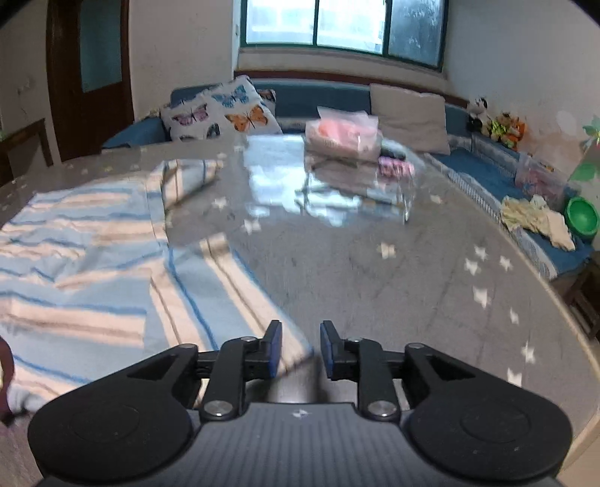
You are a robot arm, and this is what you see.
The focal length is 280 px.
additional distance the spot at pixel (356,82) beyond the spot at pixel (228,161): 1.44 m
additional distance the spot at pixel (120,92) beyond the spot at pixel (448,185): 1.17 m
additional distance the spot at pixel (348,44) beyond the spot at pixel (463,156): 0.33 m
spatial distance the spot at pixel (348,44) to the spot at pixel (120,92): 2.09 m
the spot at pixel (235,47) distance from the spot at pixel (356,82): 1.00 m
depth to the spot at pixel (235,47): 1.63 m
